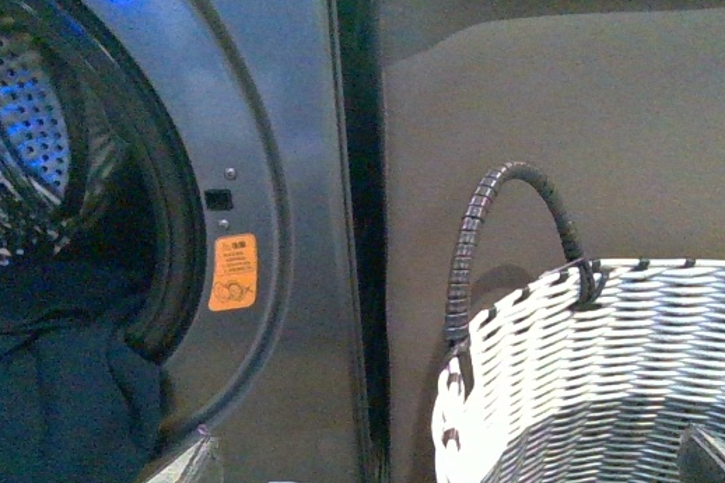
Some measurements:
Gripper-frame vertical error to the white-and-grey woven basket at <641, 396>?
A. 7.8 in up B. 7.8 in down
B
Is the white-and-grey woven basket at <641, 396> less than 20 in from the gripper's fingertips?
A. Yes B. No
A
